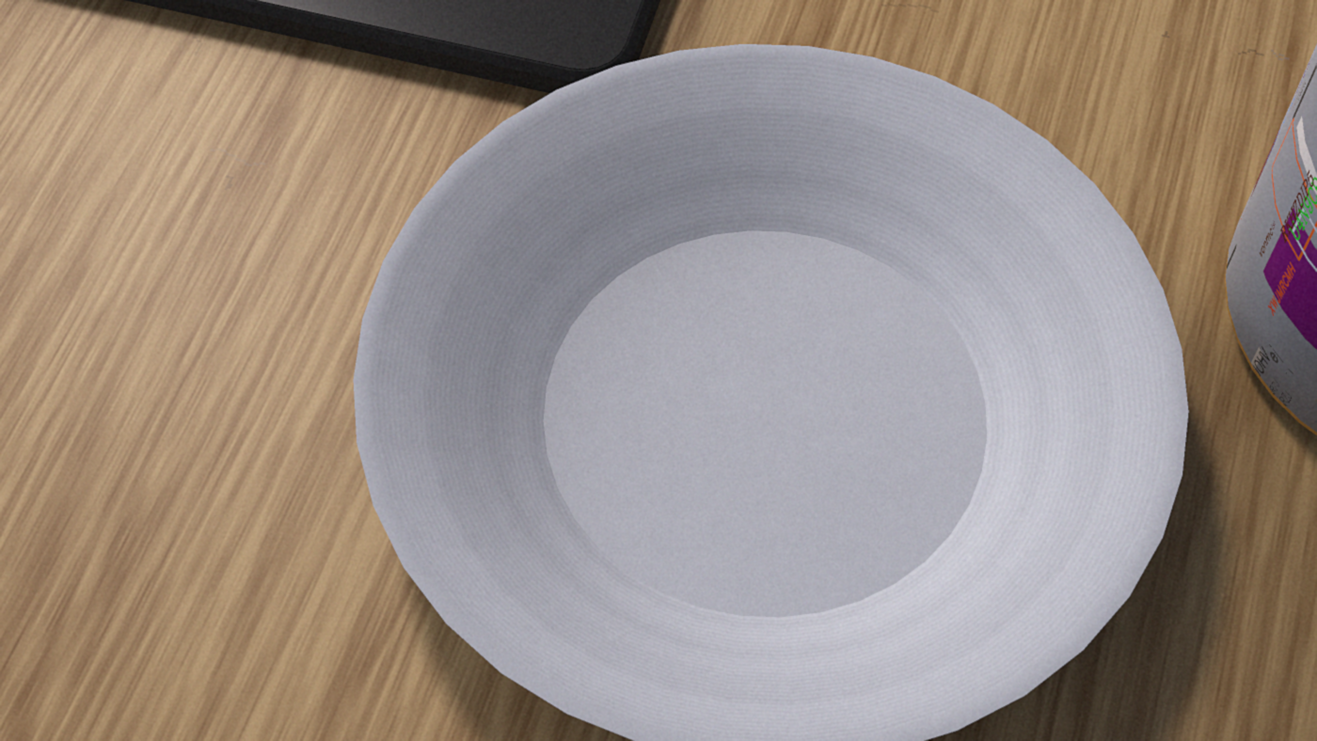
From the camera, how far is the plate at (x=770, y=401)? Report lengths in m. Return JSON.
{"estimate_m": 0.340}

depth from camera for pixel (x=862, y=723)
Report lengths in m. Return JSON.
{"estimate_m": 0.294}

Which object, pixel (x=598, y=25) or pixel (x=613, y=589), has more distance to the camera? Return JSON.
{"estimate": "pixel (x=598, y=25)"}

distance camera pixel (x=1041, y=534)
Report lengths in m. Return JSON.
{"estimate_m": 0.318}

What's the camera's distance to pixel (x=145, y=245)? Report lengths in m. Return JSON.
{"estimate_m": 0.363}

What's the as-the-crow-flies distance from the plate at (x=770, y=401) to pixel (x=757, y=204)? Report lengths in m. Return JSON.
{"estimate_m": 0.041}

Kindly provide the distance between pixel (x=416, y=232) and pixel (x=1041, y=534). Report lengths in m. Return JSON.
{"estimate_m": 0.120}

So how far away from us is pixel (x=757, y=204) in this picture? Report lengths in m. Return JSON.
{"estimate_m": 0.359}

